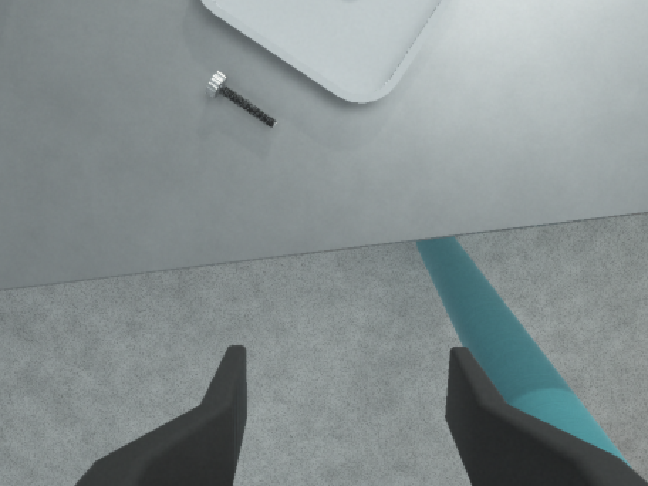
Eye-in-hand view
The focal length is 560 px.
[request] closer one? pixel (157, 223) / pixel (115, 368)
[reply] Looks like pixel (157, 223).
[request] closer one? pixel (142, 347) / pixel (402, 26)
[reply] Looks like pixel (402, 26).
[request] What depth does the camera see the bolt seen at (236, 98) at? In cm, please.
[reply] Estimated at 41.1 cm.
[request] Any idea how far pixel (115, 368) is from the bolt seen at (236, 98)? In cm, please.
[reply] It's about 124.2 cm.
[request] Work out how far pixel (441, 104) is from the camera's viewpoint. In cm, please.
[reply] Depth: 41.7 cm.
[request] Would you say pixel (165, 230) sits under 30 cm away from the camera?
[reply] no
